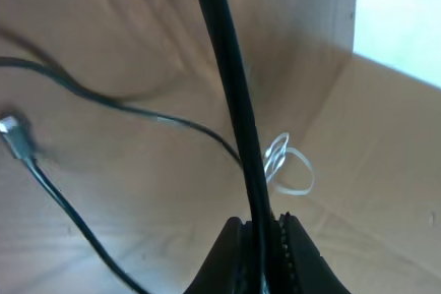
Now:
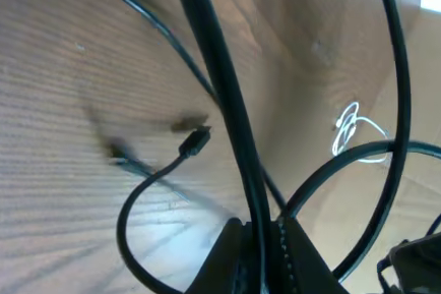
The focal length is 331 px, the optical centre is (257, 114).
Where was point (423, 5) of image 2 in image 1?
[354, 49]
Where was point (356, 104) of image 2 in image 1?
[286, 135]
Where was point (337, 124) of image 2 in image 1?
[266, 153]
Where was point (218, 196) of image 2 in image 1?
[130, 221]
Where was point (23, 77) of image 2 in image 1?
out of view
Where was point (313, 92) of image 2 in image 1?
hidden
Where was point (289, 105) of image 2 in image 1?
[215, 130]
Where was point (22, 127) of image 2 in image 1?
out of view
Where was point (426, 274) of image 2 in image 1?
out of view
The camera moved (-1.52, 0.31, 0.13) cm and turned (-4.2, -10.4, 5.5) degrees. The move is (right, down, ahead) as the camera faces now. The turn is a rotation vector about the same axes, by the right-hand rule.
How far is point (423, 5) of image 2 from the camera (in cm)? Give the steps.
In image 1: (354, 49)
Lens distortion: small
Without the rotation = (354, 49) rotated by (4.2, 10.4, -5.5) degrees = (418, 5)
Shift in x = 418 - 423 = -5 px, too small to triangulate
Estimated depth: about 83.7 cm
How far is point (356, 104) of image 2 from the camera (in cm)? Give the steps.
In image 1: (286, 135)
Lens distortion: small
Without the rotation = (286, 135) rotated by (4.2, 10.4, -5.5) degrees = (349, 105)
Shift in x = 349 - 356 = -7 px, too small to triangulate
Estimated depth: about 70.4 cm
